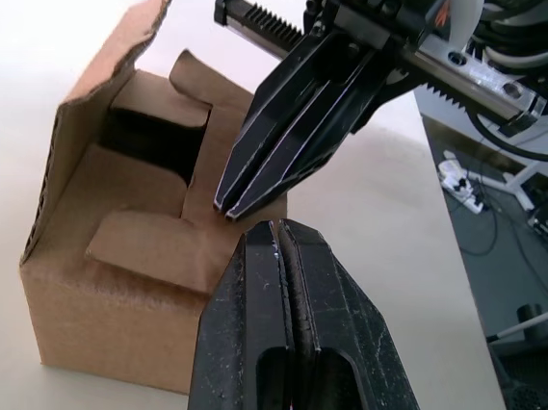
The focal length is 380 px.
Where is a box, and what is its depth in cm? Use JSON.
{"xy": [127, 255], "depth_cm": 9.4}
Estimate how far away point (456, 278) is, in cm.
24.0
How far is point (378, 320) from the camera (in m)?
0.06
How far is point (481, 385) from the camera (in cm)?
19.3
